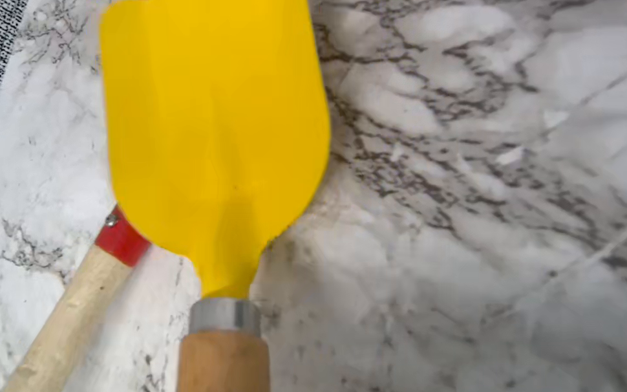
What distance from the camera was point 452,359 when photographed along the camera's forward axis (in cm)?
10.4

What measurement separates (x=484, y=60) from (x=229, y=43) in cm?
6.4

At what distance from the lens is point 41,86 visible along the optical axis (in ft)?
0.839

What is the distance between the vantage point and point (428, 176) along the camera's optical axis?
0.389ft

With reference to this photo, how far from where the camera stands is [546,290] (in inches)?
3.95

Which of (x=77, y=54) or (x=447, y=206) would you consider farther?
(x=77, y=54)

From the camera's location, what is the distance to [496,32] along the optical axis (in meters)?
0.121

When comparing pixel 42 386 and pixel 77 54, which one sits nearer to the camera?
pixel 42 386

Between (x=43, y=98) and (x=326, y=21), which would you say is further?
(x=43, y=98)

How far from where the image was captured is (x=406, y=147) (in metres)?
0.124

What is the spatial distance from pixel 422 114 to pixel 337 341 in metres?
0.060

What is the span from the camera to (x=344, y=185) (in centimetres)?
12.9

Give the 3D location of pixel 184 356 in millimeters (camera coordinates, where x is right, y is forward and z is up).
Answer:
(-28, 87, -32)

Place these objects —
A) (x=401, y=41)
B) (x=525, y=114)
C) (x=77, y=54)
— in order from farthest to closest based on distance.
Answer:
(x=77, y=54) > (x=401, y=41) > (x=525, y=114)

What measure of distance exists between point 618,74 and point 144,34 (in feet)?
0.370

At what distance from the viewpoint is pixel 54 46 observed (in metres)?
0.259

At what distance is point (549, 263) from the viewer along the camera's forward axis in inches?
4.00

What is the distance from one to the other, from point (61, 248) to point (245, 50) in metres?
0.147

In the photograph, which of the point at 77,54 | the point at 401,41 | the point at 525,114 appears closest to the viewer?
the point at 525,114

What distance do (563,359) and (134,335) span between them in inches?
5.17

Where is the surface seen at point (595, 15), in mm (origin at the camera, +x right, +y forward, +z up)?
(58, 112, 35)

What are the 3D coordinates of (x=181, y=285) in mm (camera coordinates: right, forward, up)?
(-48, 149, -30)
